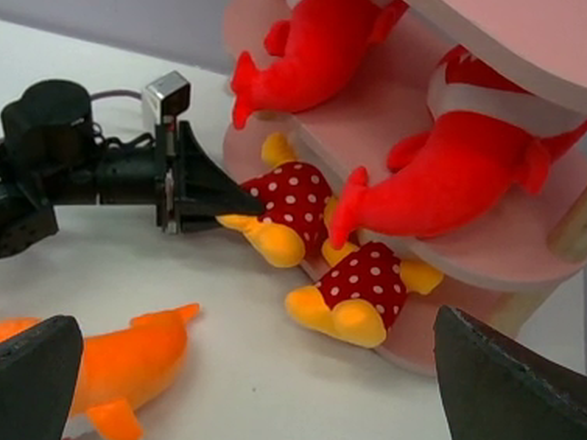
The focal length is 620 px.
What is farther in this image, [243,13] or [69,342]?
[243,13]

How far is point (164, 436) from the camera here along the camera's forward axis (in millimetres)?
526

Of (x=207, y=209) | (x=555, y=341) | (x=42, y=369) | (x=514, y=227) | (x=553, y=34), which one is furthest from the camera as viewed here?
(x=555, y=341)

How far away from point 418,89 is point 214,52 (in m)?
0.362

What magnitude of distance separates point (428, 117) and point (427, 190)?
112mm

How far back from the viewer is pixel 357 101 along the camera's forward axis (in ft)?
1.667

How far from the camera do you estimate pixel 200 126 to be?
0.746 m

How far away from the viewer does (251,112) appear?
1.641 feet

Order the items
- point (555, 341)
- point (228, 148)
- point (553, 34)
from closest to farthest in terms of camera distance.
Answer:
point (553, 34), point (555, 341), point (228, 148)

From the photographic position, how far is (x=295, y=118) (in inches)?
19.63

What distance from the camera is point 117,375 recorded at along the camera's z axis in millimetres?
484

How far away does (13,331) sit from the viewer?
46.1 centimetres

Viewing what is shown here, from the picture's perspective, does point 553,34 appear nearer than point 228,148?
Yes

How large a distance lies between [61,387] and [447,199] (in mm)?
317

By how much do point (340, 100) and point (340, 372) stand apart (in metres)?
0.251

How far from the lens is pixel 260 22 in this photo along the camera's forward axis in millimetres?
560

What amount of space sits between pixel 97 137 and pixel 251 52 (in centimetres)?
15.5

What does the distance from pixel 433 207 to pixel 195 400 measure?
0.934ft

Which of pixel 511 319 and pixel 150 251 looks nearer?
pixel 511 319

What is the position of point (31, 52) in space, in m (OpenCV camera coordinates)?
(-0.339, -0.218, 0.794)

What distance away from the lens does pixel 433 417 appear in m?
0.561

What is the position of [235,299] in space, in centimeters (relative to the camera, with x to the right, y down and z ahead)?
(-5.8, 8.0, 61.3)

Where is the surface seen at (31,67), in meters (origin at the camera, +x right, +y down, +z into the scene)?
(-0.332, -0.193, 0.777)
